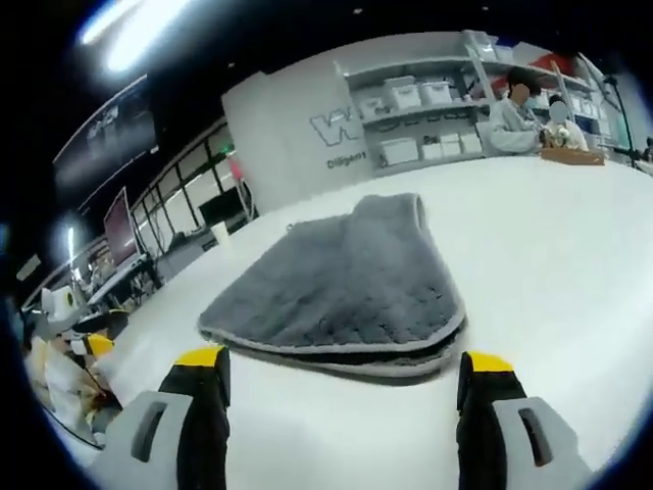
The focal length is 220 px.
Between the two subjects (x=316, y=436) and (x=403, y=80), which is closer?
(x=316, y=436)

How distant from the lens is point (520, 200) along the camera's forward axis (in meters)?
0.299

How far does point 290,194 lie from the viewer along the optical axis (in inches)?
109.10

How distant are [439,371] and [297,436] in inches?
3.92

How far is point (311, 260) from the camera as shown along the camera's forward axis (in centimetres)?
30.2

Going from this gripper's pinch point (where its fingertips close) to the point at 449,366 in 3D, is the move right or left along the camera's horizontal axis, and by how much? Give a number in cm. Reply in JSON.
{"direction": "right", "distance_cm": 6.0}

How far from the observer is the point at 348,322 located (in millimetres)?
151

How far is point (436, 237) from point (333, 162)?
2.617 m

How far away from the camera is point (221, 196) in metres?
2.940

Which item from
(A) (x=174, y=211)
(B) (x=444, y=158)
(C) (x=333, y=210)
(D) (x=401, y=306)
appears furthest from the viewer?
(A) (x=174, y=211)

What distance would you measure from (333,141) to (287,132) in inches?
24.72

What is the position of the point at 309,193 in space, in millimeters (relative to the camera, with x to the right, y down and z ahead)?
(-387, -824, 2802)

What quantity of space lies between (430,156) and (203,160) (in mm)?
3780

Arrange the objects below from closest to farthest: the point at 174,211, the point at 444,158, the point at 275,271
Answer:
the point at 275,271 < the point at 444,158 < the point at 174,211

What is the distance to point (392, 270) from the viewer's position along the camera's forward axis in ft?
0.623

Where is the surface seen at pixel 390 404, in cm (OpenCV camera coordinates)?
(3.1, 9.0, 10.5)

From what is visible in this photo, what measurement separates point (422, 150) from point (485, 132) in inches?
41.02

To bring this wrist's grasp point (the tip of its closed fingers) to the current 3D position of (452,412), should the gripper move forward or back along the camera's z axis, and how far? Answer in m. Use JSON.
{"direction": "back", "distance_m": 0.044}

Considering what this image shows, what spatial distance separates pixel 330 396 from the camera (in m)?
0.123

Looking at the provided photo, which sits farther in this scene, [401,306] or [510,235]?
[510,235]

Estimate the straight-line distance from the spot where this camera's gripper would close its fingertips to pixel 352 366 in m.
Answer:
0.022

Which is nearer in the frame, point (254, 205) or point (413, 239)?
point (413, 239)

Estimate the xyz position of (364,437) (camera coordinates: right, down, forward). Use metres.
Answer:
(0.015, 0.103, 0.089)

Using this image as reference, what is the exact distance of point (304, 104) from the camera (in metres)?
2.294

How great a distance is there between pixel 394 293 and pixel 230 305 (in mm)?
220

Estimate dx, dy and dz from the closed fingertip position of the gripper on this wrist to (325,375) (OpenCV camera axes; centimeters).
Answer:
(-2.1, 3.3, 1.4)

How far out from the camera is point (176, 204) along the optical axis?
3636mm
